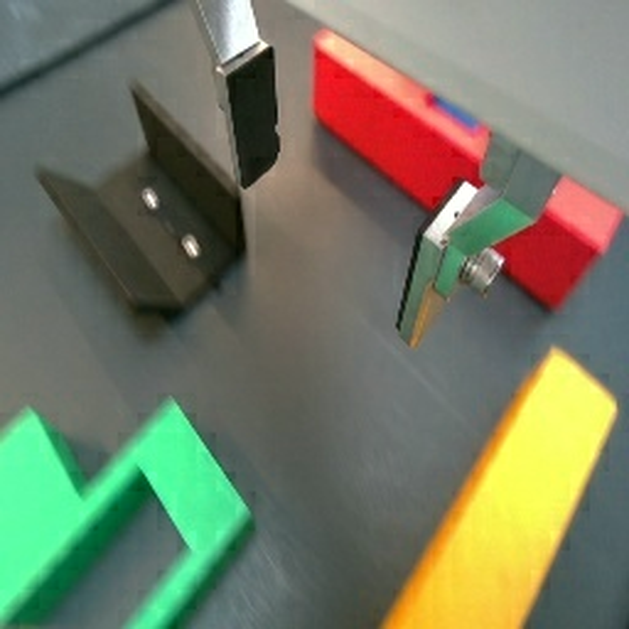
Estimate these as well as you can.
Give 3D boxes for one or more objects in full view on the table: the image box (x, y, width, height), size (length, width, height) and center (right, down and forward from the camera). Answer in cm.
1. black metal bracket: [37, 84, 209, 230]; [12.0, 8.4, 4.8]; [-11.8, -5.5, 26.5] cm

